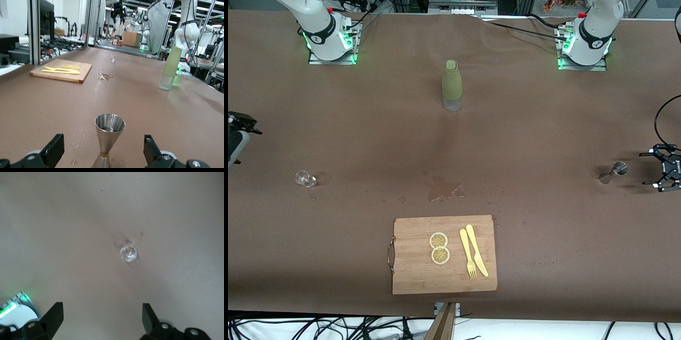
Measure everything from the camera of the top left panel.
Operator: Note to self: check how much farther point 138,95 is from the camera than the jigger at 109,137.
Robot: 41.1 cm.
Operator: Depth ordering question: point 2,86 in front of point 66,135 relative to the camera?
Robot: No.
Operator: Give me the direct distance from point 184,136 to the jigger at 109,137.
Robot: 29.8 cm.
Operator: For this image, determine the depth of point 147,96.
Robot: 63.1 cm.
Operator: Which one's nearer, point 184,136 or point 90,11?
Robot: Point 184,136.
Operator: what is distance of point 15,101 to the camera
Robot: 40.9 cm.
